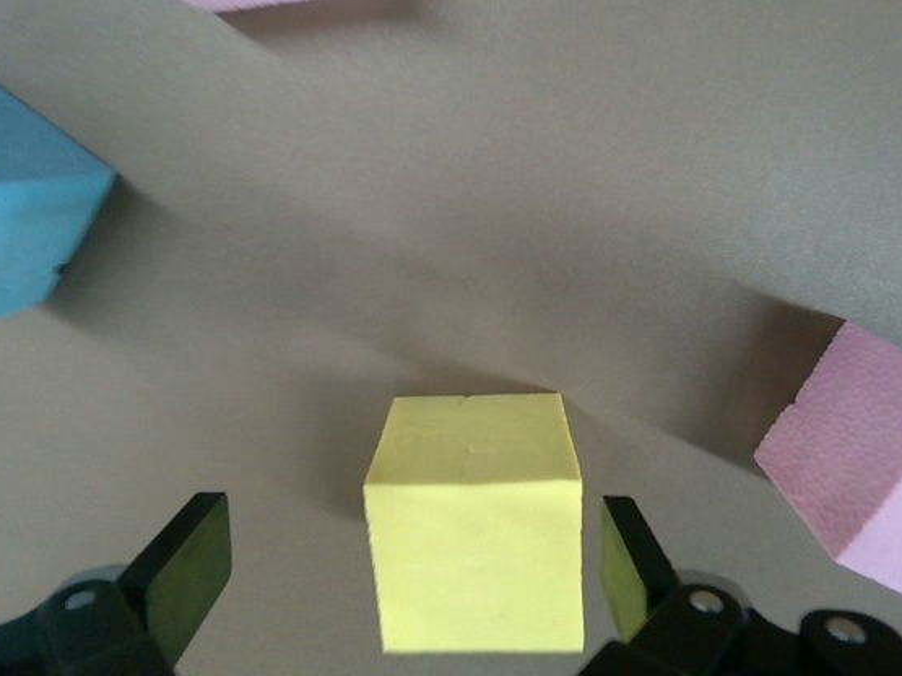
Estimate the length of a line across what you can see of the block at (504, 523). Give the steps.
True size ≈ 6.0 cm
Edge pixels: (370, 525), (581, 522)
Size in the image = √((581 − 370)² + (525 − 522)²) = 211 px
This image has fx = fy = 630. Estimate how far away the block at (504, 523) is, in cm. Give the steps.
Depth = focal length × true size ÷ size in the image = 630 × 6.0 ÷ 211 = 17.9 cm
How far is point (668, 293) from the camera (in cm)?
22.2
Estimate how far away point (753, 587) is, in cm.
25.1
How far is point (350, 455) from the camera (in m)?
0.246
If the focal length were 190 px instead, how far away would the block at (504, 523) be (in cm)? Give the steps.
Depth = focal length × true size ÷ size in the image = 190 × 6.0 ÷ 211 = 5.4 cm
